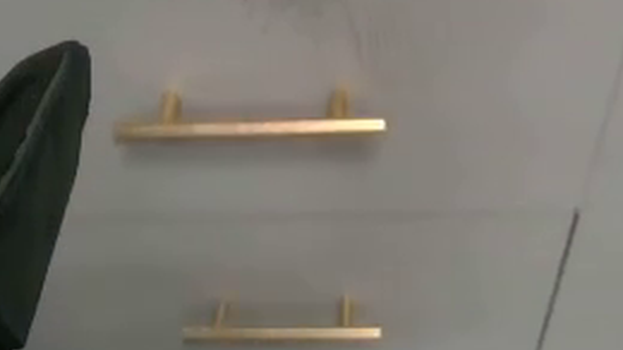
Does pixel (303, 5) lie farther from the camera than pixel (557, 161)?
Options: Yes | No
No

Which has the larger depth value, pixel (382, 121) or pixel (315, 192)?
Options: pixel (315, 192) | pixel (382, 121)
pixel (315, 192)

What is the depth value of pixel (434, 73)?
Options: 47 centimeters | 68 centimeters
47 centimeters

